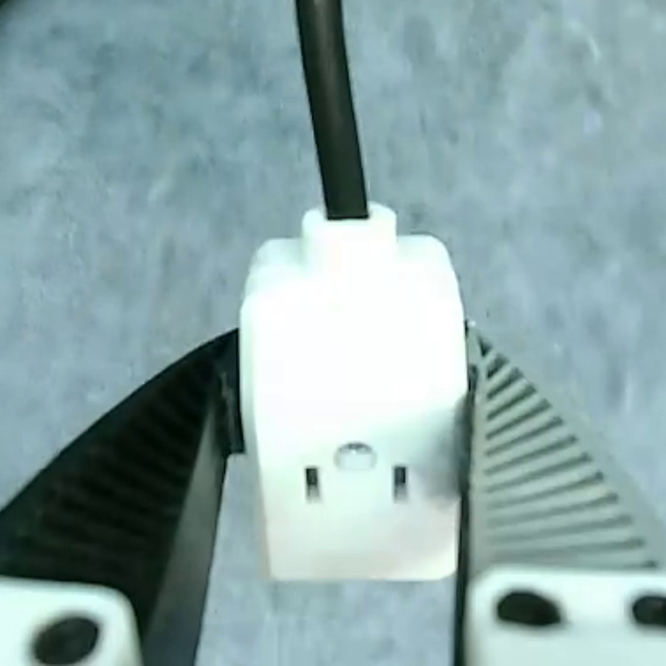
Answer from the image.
Width across the socket seen at <349, 411>, please. I need it in millimeters.
=> 31 mm
From where this photo was taken, how far away is the socket seen at <349, 411>? I need it in millimeters.
=> 110 mm
